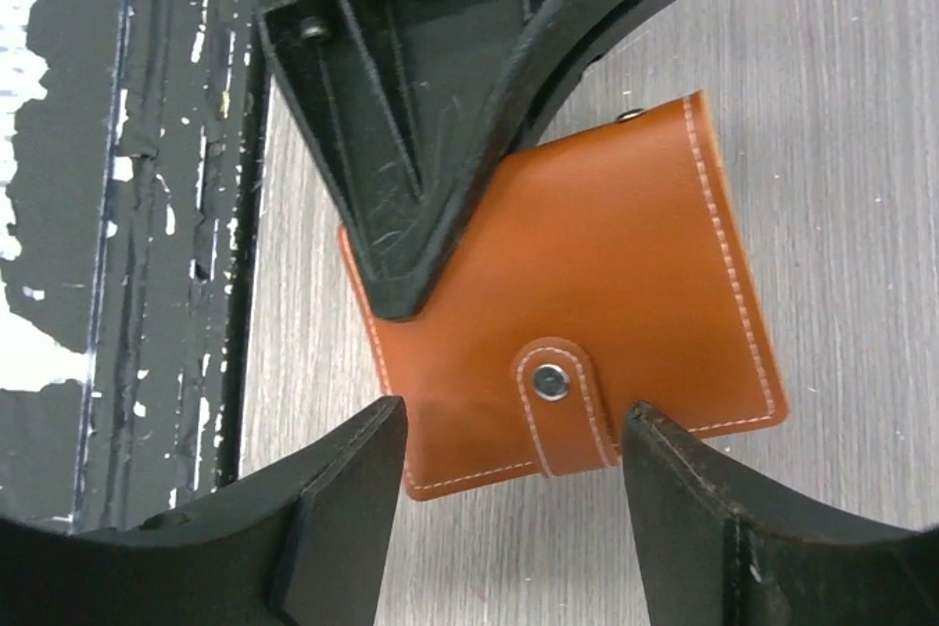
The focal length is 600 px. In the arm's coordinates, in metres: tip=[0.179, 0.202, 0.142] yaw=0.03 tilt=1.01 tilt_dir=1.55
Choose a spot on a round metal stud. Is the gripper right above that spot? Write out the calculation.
Round metal stud: pixel (551, 381)
Going straight down, the gripper lands at: (507, 413)
Error right in the image ≈ 0.009 m
Error up in the image ≈ 0.008 m
Image right, in the arm's axes = (cos(yaw), sin(yaw)) = (cos(0.03), sin(0.03)) = (1.000, 0.030)
Image up, in the arm's axes = (-sin(yaw), cos(yaw)) = (-0.030, 1.000)
Move = error right * image right + error up * image up = 0.009 * (1.000, 0.030) + 0.008 * (-0.030, 1.000) = (0.009, 0.008) m
Goal = tip + move = (0.179, 0.202) + (0.009, 0.008) = (0.188, 0.210) m
Length of the move = sqrt(0.009^2 + 0.008^2) = 0.012 m
Lined up (within 0.02 m)? 0.012 < 0.02, so yes
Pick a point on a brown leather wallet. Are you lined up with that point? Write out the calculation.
Brown leather wallet: pixel (591, 313)
Going straight down, the gripper lands at: (507, 413)
Error right in the image ≈ 0.019 m
Error up in the image ≈ 0.023 m
Image right, in the arm's axes = (cos(yaw), sin(yaw)) = (cos(0.03), sin(0.03)) = (1.000, 0.030)
Image up, in the arm's axes = (-sin(yaw), cos(yaw)) = (-0.030, 1.000)
Move = error right * image right + error up * image up = 0.019 * (1.000, 0.030) + 0.023 * (-0.030, 1.000) = (0.018, 0.024) m
Goal = tip + move = (0.179, 0.202) + (0.018, 0.024) = (0.197, 0.226) m
Length of the move = sqrt(0.018^2 + 0.024^2) = 0.030 m
Lined up (within 0.02 m)? 0.030 >= 0.02, so no
